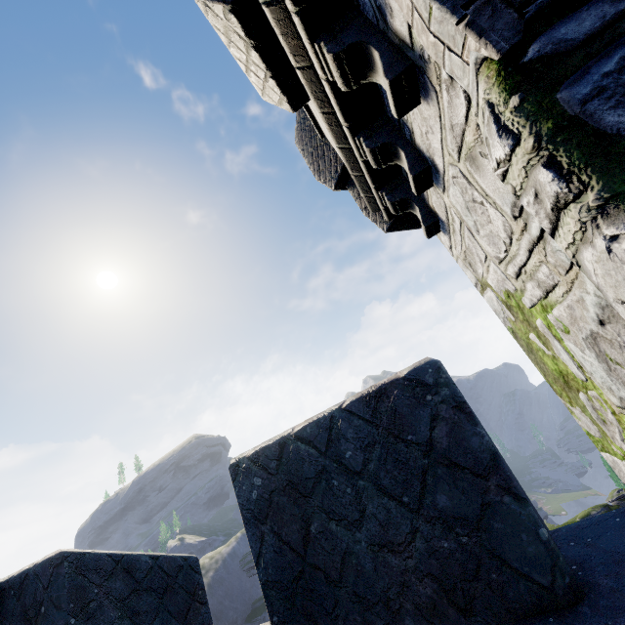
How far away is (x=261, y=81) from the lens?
3.97 meters

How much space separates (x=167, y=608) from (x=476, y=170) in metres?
4.20

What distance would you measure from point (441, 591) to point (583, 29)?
2.13 m

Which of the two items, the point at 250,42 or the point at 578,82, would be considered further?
the point at 250,42

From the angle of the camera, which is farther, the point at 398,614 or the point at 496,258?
the point at 496,258

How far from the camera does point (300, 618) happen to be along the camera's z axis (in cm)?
147

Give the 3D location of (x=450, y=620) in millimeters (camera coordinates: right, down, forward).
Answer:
(547, 1219, 1236)

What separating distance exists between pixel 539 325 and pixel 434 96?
197 cm

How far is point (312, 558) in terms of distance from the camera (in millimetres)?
1513

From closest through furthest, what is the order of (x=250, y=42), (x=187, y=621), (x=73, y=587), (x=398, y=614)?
(x=398, y=614)
(x=73, y=587)
(x=187, y=621)
(x=250, y=42)

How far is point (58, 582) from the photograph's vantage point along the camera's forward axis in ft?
7.29

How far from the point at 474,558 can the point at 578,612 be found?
0.32m

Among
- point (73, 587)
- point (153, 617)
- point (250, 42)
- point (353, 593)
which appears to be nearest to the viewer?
point (353, 593)

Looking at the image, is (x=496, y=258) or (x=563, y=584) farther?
(x=496, y=258)

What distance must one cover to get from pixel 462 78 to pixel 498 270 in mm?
1789

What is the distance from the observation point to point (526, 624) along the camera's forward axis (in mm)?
1119

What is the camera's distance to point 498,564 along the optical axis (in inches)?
47.7

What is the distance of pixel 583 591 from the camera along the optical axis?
1.13 metres

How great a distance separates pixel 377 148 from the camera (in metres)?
3.11

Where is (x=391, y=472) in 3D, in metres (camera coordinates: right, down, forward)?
(0.36, 0.74, 1.45)

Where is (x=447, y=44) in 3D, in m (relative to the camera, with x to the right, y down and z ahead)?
(0.60, -1.19, 1.39)

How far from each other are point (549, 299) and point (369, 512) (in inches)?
72.0

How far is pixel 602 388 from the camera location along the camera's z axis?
2189 mm
